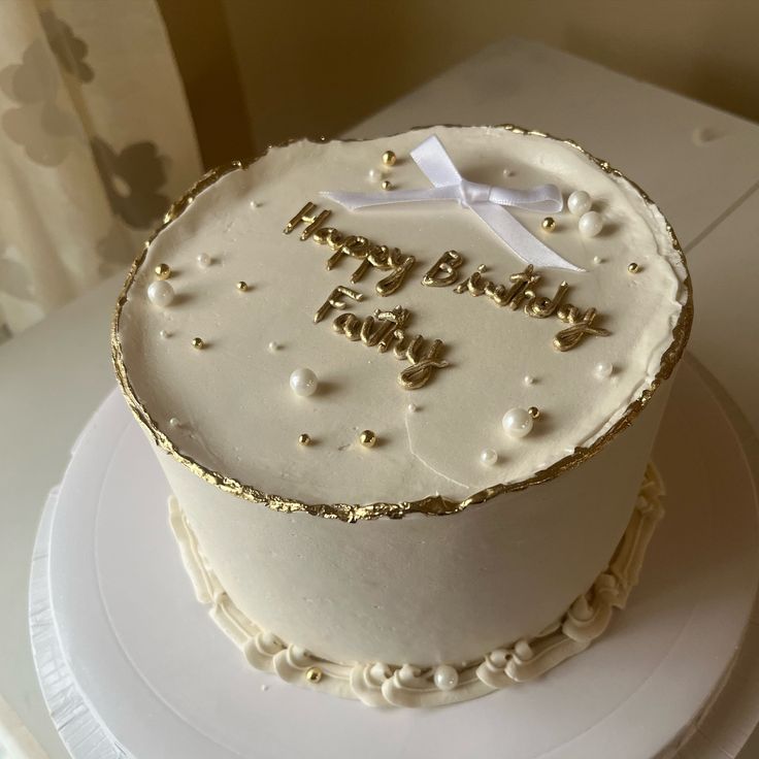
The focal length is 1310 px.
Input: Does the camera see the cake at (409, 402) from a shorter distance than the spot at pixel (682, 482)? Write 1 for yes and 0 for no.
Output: 1
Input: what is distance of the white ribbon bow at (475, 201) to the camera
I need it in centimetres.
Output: 41.6 centimetres
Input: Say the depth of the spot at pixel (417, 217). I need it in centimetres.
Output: 42.1 centimetres
